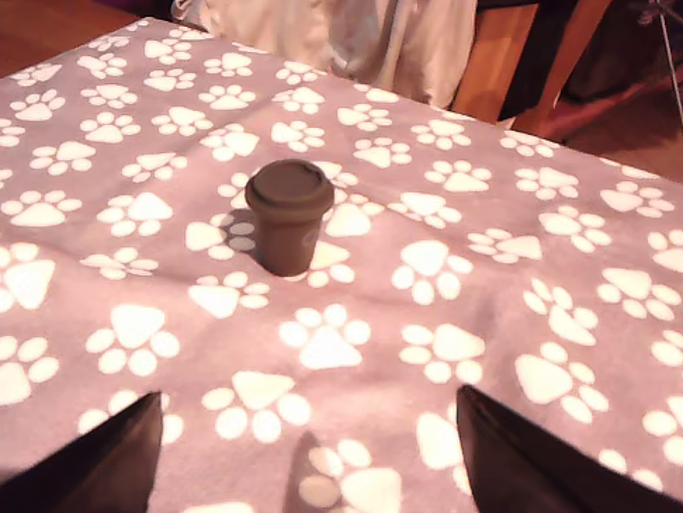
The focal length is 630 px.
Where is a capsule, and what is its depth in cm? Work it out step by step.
Location: (290, 217)
Opposite edges: (262, 265), (303, 160)
Size in the image = √((303 − 262)² + (265 − 160)²) = 113 px
True size ≈ 4.7 cm
Depth = focal length × true size ÷ size in the image = 630 × 4.7 ÷ 113 = 26.2 cm
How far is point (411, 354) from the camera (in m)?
0.235
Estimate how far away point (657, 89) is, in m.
2.216
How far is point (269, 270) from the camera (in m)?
0.268
